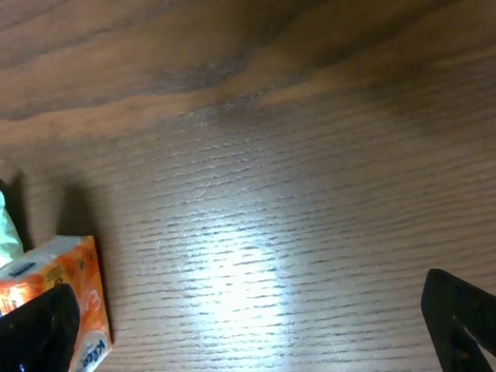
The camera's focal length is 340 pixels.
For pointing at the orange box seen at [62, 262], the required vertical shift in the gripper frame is down.
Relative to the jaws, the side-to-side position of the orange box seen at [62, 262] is 83 millimeters left.
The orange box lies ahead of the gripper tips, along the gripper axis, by 56 millimeters.
